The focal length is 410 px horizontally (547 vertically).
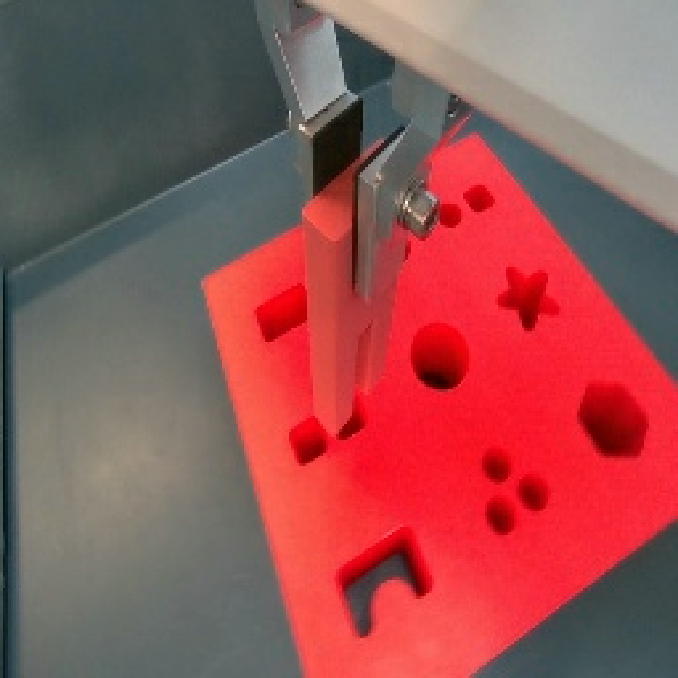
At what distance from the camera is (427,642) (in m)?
0.190

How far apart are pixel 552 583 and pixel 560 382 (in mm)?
83

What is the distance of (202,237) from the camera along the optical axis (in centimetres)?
37.5

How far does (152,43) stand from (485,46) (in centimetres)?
35.2

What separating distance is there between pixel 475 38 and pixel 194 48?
350 mm

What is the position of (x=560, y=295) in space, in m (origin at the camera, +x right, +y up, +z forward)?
(0.143, 0.020, 0.256)

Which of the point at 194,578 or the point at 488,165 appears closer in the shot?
the point at 194,578

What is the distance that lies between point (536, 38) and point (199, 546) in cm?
26.9

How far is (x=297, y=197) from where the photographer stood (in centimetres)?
38.4

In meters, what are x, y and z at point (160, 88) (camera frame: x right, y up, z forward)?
(-0.149, 0.163, 0.357)

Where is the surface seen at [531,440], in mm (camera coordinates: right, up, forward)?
(108, -42, 222)

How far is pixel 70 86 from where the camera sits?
32.9 centimetres

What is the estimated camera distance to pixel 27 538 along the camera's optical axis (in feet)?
0.910

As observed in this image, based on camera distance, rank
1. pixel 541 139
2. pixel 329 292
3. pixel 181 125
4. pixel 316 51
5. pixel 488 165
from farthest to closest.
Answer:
pixel 181 125, pixel 488 165, pixel 329 292, pixel 316 51, pixel 541 139

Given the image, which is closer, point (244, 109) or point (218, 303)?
point (218, 303)

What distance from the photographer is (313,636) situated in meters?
0.196

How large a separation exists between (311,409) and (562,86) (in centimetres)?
19.5

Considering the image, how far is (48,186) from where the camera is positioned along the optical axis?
36.0cm

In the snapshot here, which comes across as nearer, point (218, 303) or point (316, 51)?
point (316, 51)

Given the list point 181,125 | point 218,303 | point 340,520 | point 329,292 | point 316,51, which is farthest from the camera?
point 181,125

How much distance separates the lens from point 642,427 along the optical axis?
222 mm

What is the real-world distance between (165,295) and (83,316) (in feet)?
0.236

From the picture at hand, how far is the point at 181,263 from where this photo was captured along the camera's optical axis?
0.365 m
